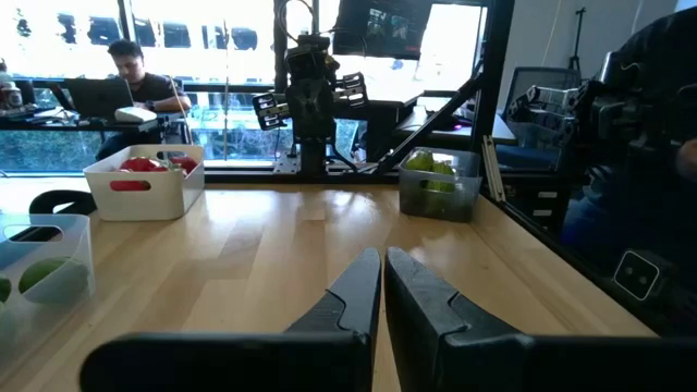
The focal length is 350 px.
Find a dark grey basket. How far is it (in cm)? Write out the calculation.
Location: (449, 206)
Opposite edges: (399, 180), (478, 188)
Size in the image = √((478 - 399)² + (188 - 180)²) = 79 px
True size ≈ 13.0 cm
Depth = focal length · true size / size in the image = 350 · 13.0 / 79 = 57.6 cm
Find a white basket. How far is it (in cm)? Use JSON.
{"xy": [160, 203], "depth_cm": 55.6}
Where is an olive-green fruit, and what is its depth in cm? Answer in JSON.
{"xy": [419, 162], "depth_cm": 65.7}
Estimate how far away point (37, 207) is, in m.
0.55
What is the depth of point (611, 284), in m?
0.41
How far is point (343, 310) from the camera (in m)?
0.06
